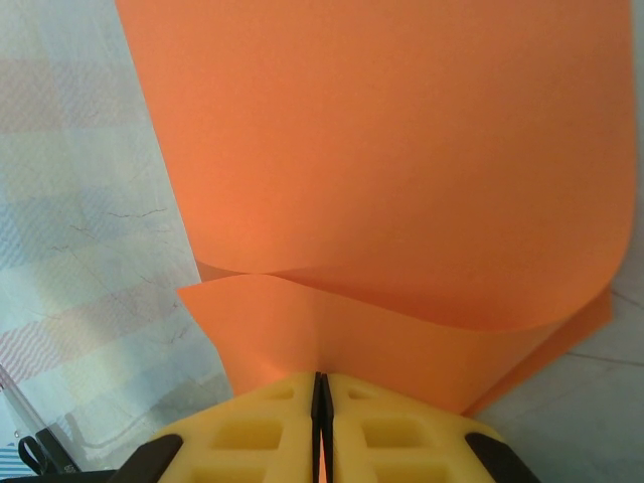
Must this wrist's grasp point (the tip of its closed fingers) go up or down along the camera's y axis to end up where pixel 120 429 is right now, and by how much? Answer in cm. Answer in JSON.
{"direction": "down", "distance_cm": 7.1}

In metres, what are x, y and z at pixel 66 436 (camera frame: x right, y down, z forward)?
(-0.219, 0.169, 0.342)

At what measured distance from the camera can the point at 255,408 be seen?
72mm

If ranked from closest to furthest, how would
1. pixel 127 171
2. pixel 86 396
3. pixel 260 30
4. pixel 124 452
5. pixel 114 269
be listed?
pixel 260 30 < pixel 127 171 < pixel 114 269 < pixel 124 452 < pixel 86 396

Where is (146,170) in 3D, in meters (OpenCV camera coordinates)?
(-0.052, -0.022, 0.119)

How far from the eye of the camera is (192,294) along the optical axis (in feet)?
0.390

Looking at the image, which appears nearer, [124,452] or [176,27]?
[176,27]

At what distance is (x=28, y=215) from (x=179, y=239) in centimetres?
15.4

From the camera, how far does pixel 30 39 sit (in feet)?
0.477

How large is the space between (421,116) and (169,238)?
0.292 ft

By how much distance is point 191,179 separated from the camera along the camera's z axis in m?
0.104

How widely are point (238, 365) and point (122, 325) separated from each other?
0.085 m

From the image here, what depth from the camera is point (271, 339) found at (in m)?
0.100

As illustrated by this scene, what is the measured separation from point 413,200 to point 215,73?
0.053 metres

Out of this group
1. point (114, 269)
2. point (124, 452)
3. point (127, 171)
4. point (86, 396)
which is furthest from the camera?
point (86, 396)

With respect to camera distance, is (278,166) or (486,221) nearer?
(486,221)

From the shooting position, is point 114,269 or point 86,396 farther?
point 86,396

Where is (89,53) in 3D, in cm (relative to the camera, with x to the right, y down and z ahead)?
(-7.0, -5.8, 12.1)

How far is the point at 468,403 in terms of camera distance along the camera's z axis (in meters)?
0.069

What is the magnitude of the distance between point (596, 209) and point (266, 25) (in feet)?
0.208

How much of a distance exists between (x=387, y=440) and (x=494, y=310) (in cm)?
3.1

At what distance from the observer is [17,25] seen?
5.88 inches

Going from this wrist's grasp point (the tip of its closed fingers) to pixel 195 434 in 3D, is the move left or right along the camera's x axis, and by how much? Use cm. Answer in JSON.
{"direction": "left", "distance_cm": 2.1}

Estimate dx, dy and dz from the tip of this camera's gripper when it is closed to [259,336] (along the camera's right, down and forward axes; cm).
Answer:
(-1.7, -1.1, 1.0)

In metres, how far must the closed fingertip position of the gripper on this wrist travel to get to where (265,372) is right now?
0.021

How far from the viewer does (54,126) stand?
0.155m

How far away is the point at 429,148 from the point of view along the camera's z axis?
6.1cm
